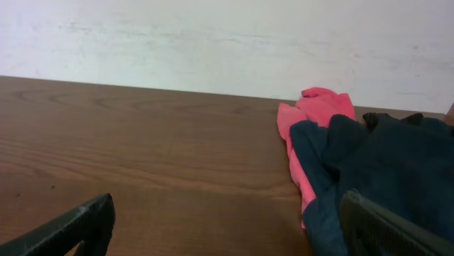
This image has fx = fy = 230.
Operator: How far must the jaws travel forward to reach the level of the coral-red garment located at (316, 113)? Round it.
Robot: Roughly 0.37 m.
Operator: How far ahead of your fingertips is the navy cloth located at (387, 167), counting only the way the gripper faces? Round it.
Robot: Roughly 0.19 m.
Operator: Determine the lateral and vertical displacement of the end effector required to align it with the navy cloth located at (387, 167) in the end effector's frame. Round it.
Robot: 0.22 m to the right, 0.11 m down.
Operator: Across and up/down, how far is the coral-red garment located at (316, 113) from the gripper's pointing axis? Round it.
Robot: 0.19 m to the right, 0.10 m down.
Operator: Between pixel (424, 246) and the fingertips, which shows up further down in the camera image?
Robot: Pixel (424, 246).
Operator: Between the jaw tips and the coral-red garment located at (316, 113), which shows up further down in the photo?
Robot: The jaw tips.
